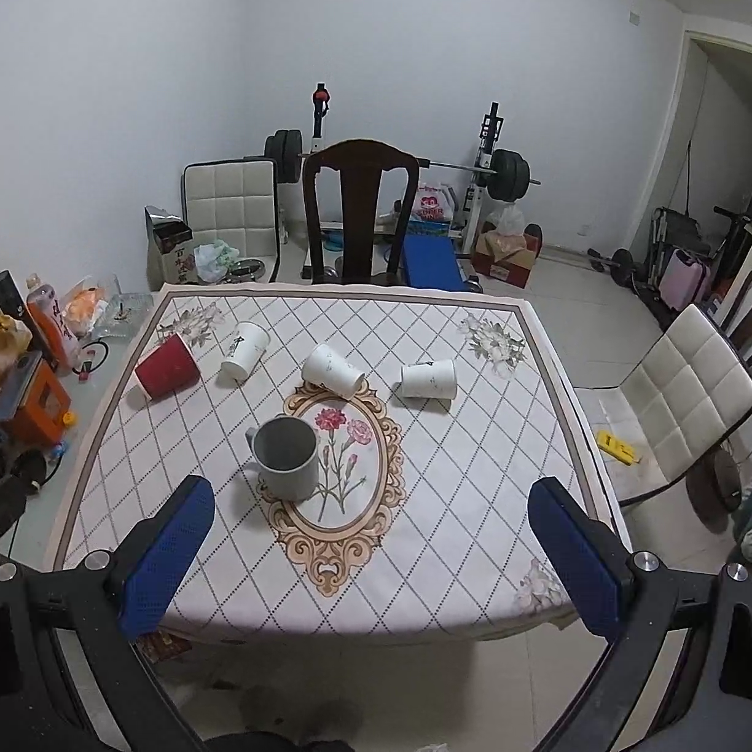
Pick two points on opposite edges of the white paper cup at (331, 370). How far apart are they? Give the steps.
True size ≈ 9.6 cm
Opposite edges: (307, 358), (359, 384)
Size in pixels = sqrt((359 - 307)^2 + (384 - 358)^2) = 58 px
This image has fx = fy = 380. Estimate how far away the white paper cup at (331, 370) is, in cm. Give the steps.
Distance = focal length * true size / size in pixels = 380 * 9.6 / 58 = 62.9 cm
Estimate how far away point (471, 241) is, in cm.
232.2
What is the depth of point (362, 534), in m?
0.48
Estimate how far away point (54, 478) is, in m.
0.47
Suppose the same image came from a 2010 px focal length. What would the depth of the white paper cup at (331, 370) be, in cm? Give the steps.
Distance = focal length * true size / size in pixels = 2010 * 9.6 / 58 = 332.7 cm
